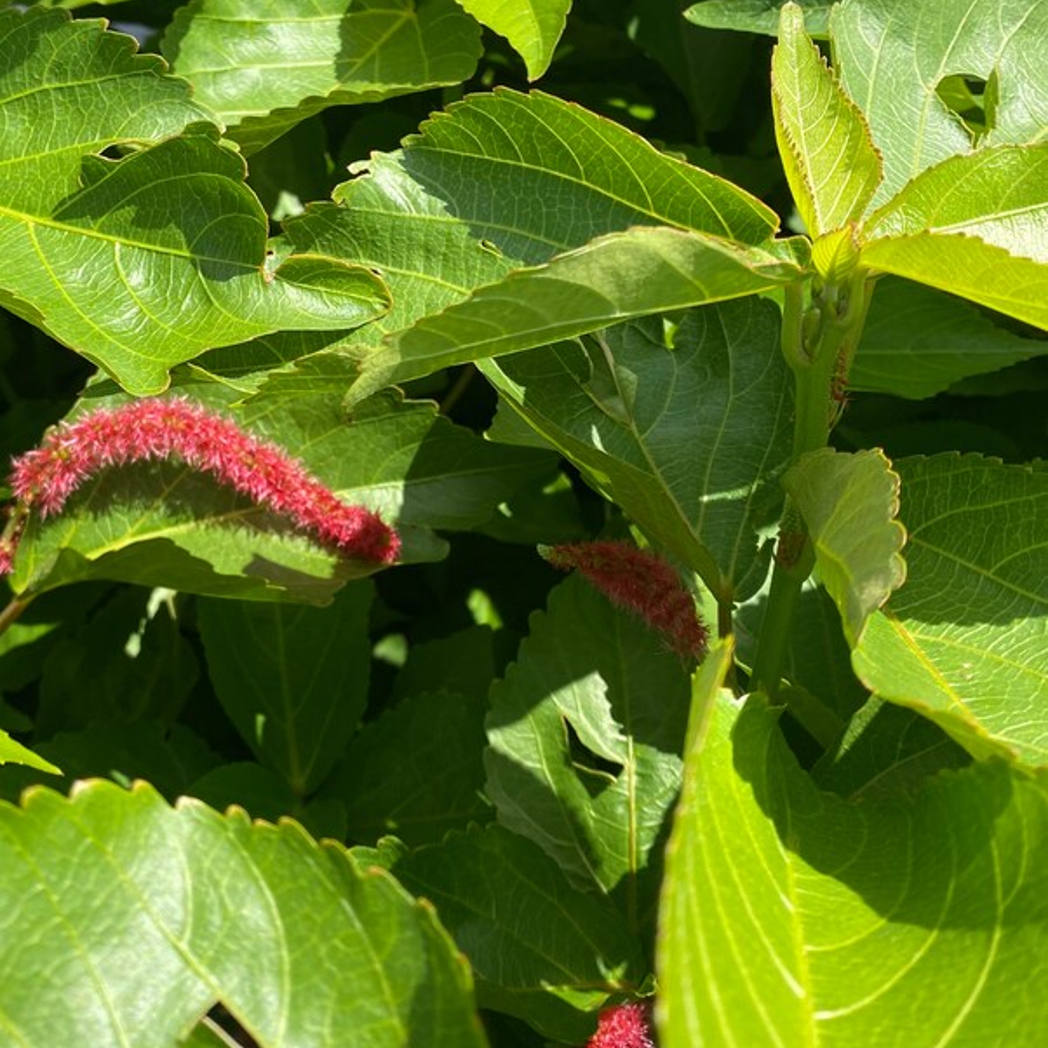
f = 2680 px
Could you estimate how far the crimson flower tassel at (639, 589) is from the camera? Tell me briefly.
Roughly 59.3 cm.
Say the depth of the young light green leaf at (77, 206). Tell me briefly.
58.8 cm, roughly.
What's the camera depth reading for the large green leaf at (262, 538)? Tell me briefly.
About 60.8 cm from the camera.
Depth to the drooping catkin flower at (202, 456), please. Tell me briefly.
Somewhere near 59.5 cm.
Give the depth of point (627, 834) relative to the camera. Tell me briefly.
Around 60.2 cm.
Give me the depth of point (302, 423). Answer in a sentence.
The depth is 61.6 cm.
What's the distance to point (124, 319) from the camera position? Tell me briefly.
Estimated at 57.4 cm.
